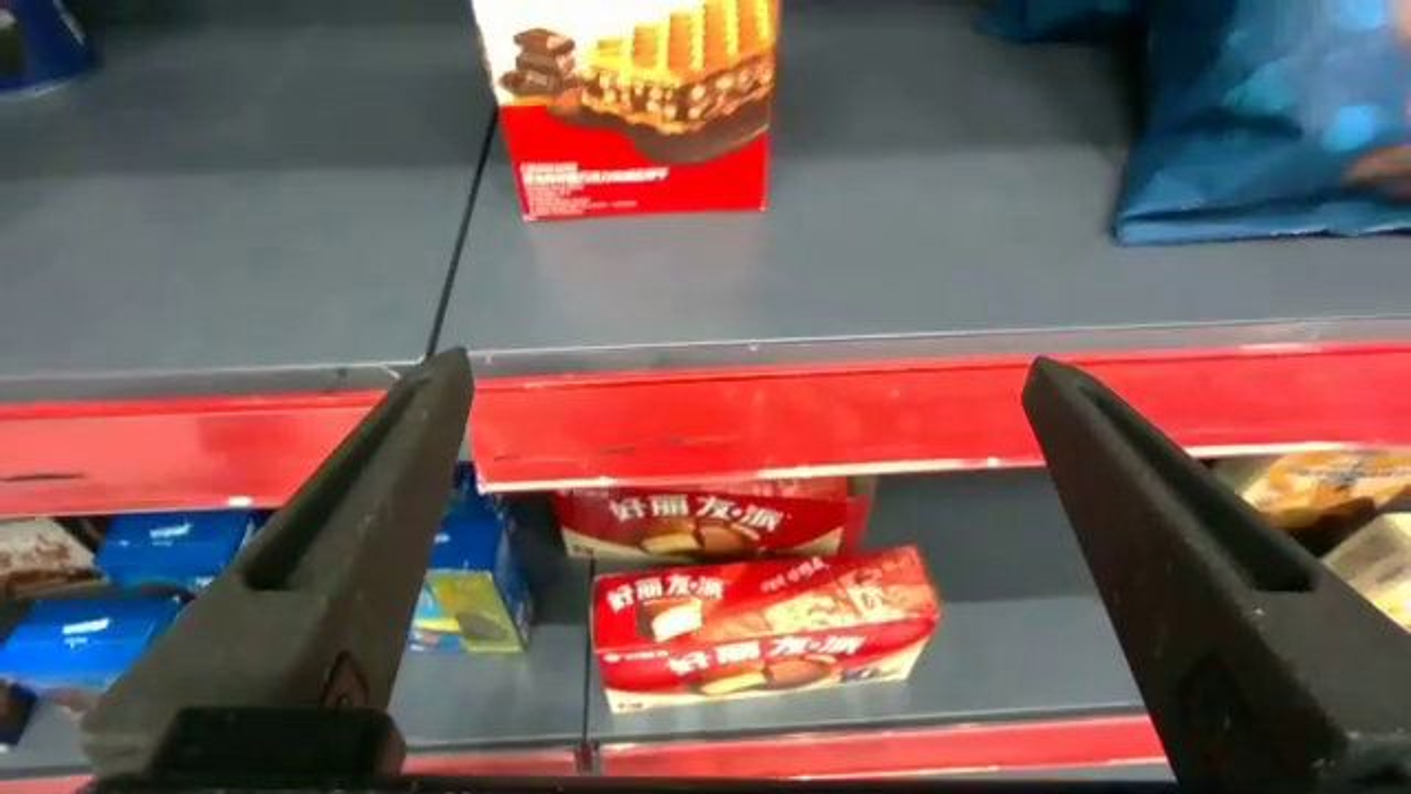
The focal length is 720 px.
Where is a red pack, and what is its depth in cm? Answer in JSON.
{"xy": [772, 627], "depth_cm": 49.2}
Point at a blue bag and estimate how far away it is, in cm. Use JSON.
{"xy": [1271, 155], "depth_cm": 25.0}
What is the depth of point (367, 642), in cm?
8.2
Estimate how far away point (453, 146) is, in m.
0.320
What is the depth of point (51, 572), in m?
0.590
